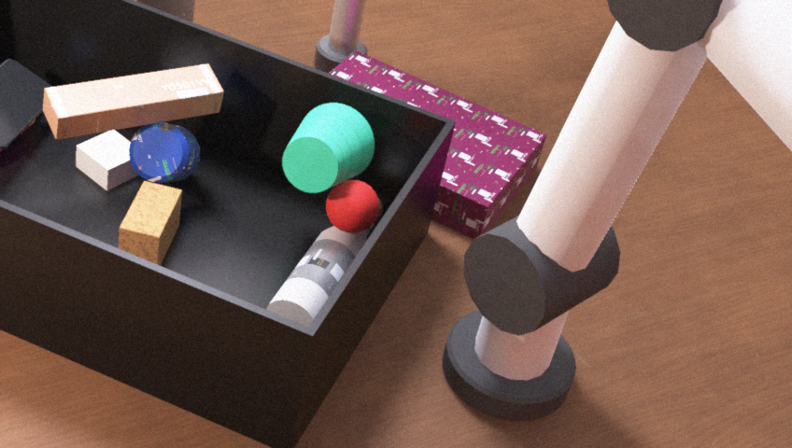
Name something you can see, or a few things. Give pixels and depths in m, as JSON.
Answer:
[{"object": "box", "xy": [151, 222], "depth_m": 1.469}, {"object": "cup", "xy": [328, 148], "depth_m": 1.439}]

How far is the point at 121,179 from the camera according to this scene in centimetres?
159.2

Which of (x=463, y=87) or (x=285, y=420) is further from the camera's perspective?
(x=463, y=87)

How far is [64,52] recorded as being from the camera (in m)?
1.674

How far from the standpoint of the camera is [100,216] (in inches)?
60.85

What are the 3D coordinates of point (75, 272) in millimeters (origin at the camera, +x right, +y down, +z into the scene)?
(-311, 47, 1295)

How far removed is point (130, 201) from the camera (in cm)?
157.5

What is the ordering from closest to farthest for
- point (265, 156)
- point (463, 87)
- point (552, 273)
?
point (552, 273), point (265, 156), point (463, 87)

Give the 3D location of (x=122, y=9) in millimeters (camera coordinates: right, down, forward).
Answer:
(-328, -257, 1601)

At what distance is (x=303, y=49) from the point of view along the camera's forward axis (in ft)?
6.202

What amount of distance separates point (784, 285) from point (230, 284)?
69.8 centimetres

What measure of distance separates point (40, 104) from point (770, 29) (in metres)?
0.918

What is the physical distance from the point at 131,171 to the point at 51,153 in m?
0.104

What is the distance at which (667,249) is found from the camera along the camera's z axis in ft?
5.544

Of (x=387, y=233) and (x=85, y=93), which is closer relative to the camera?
(x=387, y=233)

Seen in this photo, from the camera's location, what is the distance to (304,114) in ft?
5.210

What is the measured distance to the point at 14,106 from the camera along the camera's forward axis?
5.147 ft

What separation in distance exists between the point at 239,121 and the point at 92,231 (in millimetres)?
232
